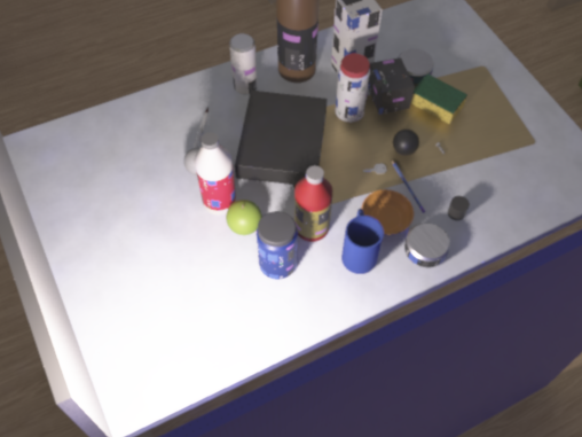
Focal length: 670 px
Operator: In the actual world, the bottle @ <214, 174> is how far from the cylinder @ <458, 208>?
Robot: About 0.48 meters
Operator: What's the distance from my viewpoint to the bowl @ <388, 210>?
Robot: About 1.34 meters
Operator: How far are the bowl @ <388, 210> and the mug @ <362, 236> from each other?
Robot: About 0.10 meters
